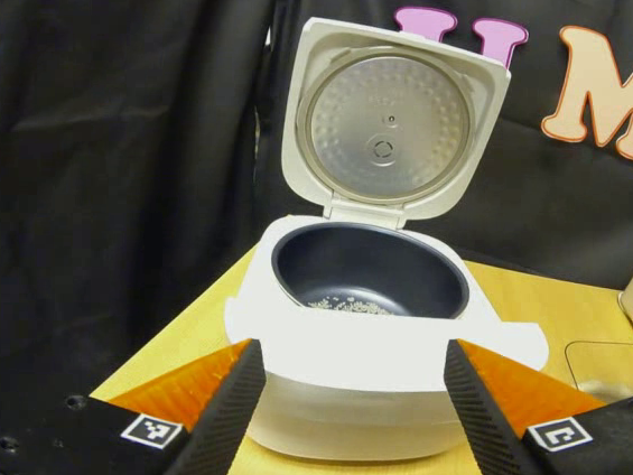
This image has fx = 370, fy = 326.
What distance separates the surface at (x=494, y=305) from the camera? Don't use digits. Fifty-eight centimetres.
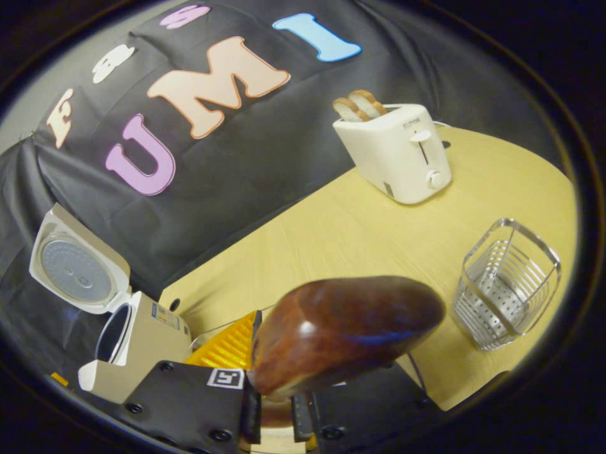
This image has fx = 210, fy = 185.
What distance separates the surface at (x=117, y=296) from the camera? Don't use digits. Twenty-seven centimetres.
